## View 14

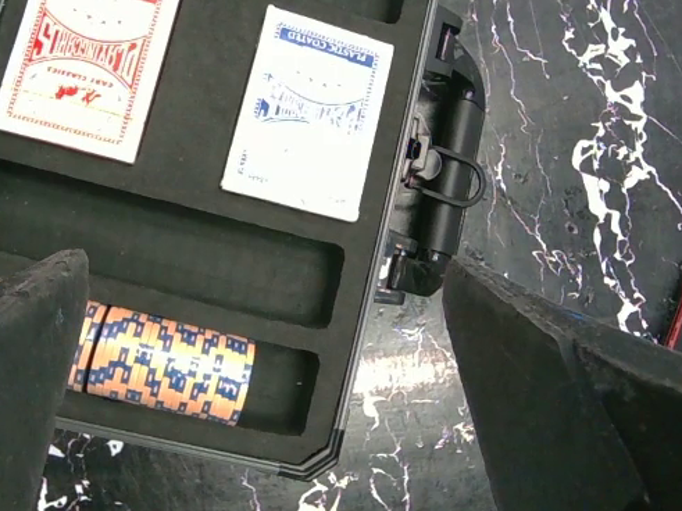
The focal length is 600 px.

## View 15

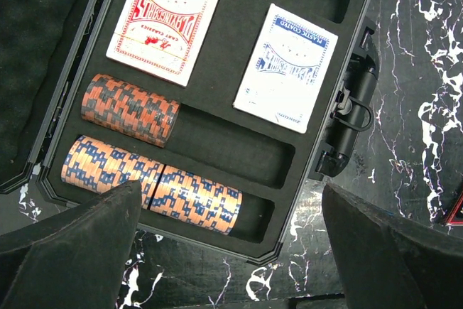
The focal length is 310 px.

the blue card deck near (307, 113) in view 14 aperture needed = 7 cm.
